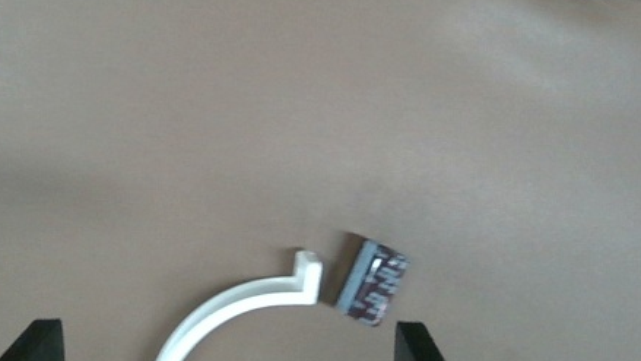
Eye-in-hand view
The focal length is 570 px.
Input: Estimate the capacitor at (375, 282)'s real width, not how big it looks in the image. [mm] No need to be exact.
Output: To fit around the capacitor at (375, 282), the fingers should spread 33 millimetres.
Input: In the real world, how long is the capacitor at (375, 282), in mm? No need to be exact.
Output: Tip to tip, the capacitor at (375, 282) measures about 49 millimetres.
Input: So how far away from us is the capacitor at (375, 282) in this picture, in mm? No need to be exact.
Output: The camera is separated from the capacitor at (375, 282) by 344 millimetres.
